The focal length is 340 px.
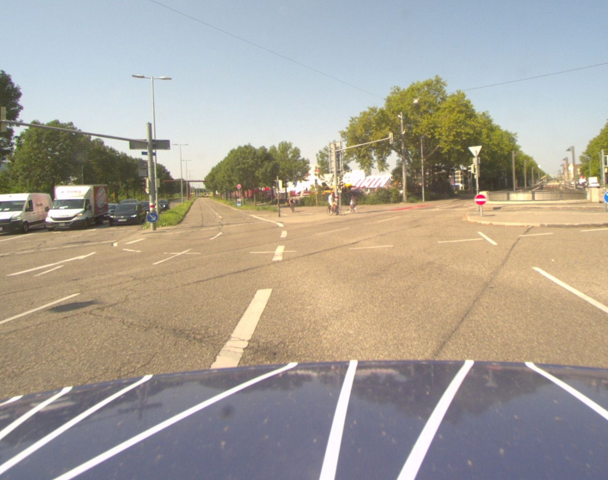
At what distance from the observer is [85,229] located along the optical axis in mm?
25330

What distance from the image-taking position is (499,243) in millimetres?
9957

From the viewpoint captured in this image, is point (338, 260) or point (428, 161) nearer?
point (338, 260)

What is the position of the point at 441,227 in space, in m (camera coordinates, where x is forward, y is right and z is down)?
(15.33, 6.53, -0.55)

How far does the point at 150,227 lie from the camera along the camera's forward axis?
24.1 metres

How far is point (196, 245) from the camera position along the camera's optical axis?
48.7 ft

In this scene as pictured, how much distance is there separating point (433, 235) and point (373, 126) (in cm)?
3110

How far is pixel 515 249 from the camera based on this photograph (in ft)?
29.1

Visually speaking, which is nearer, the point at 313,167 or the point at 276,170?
the point at 276,170

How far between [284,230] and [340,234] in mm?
4324

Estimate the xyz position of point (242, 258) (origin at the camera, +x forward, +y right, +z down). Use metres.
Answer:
(10.59, -1.67, 0.48)

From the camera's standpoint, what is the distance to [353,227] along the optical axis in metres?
17.5

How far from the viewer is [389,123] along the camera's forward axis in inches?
1659

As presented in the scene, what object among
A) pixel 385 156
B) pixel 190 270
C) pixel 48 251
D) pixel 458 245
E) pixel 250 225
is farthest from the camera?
pixel 385 156

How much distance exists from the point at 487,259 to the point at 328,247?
16.5 feet

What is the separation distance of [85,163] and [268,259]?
51.3m

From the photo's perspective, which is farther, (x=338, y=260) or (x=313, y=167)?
(x=313, y=167)

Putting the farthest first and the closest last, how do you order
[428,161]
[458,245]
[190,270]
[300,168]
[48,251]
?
[300,168], [428,161], [48,251], [458,245], [190,270]

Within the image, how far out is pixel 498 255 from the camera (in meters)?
8.28

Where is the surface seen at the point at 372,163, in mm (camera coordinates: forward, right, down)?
(42988, 9275, -10021)

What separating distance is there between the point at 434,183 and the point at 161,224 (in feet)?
131

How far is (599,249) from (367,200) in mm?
34780

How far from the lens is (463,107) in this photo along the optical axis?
37.6 metres
